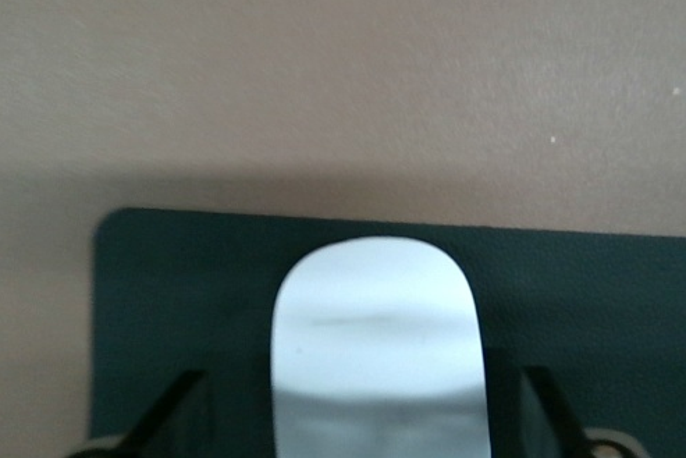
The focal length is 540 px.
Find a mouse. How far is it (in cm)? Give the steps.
Position in the image: (377, 372)
Endpoints: (272, 379), (483, 367)
Size in the image = √((483 − 272)² + (379 − 367)²) = 211 px
Real size ≈ 6.1 cm
Depth = focal length × real size ÷ size in the image = 540 × 6.1 ÷ 211 = 15.6 cm
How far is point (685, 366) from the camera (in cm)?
16.5
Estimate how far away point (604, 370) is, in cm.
16.5
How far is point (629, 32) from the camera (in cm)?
15.8
